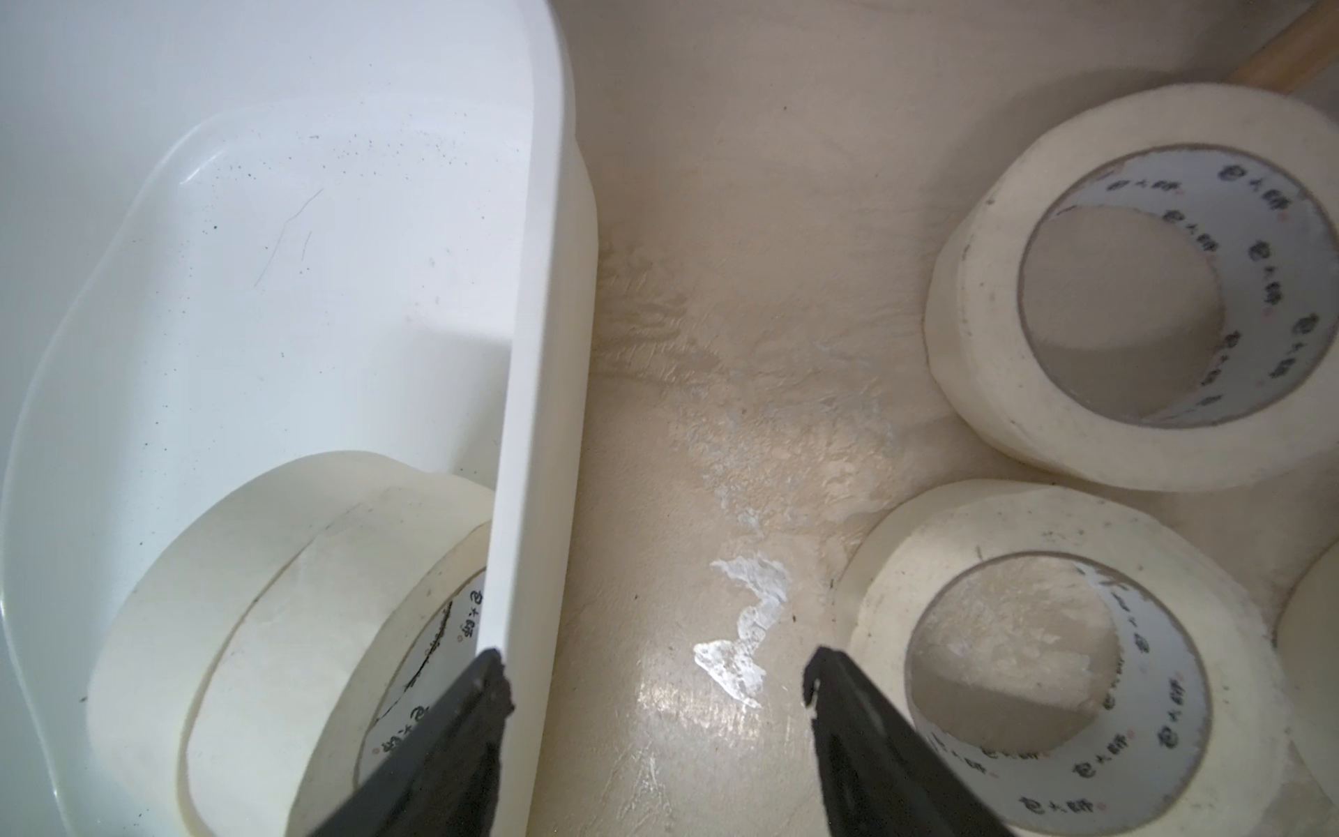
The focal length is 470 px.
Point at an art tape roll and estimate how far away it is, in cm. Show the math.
Location: (1211, 167)
Opposite edges: (1131, 95), (1131, 487)
Size in the image = 487 − 95 = 392 px
True size ≈ 11.3 cm
Depth = focal length × true size ÷ size in the image = 470 × 11.3 ÷ 392 = 13.5 cm
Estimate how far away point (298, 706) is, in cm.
11.3
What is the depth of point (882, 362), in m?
0.19
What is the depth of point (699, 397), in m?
0.21
